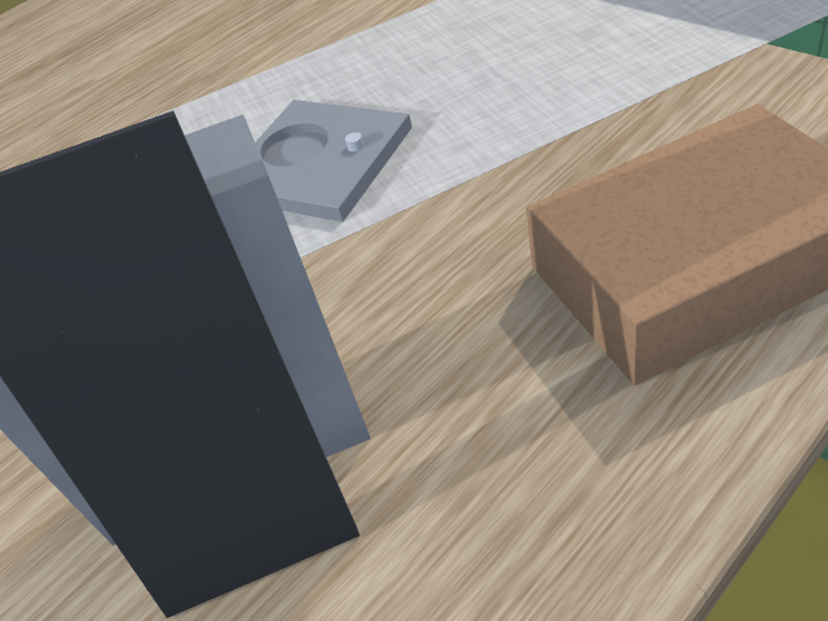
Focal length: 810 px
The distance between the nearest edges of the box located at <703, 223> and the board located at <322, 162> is 13.4 centimeters.
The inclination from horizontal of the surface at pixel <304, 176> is 0°.
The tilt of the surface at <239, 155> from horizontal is 0°.
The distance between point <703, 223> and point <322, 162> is 26.6 centimeters.
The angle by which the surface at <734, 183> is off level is 0°.
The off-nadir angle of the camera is 44°.
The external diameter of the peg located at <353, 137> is 1.2 centimeters.
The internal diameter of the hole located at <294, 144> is 5.1 centimeters.
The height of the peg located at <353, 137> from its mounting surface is 0.8 centimeters.
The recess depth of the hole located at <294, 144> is 0.8 centimeters.
